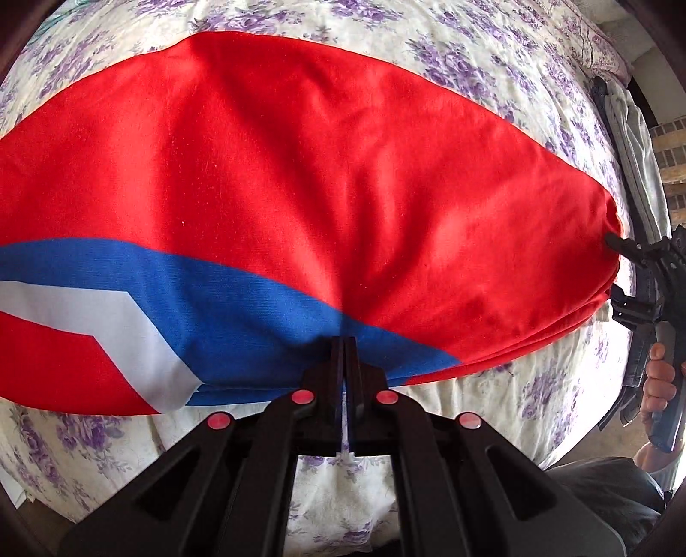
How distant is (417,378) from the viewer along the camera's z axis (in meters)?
0.12

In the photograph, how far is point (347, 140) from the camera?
4.36 inches

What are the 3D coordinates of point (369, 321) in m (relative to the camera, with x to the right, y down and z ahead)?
(0.012, 0.017, 0.114)

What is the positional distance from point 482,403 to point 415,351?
0.212 ft

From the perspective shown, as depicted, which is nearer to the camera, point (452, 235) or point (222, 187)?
point (222, 187)

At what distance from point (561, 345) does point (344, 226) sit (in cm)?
19.2

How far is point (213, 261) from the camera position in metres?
0.10

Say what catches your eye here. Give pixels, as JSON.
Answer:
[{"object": "flowered bedspread", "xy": [493, 64]}]

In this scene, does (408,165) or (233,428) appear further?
(408,165)

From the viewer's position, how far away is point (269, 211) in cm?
10.5

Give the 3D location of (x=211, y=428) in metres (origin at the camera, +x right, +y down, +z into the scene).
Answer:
(-0.038, 0.043, 0.061)

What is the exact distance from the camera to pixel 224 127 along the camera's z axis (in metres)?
0.10

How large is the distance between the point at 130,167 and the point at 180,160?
2.8 cm

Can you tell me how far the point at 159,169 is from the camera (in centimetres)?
9.4

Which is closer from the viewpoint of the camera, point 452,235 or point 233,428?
point 233,428

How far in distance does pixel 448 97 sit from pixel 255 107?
0.373ft

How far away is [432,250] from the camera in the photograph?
0.12 metres

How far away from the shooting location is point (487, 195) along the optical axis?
128 millimetres
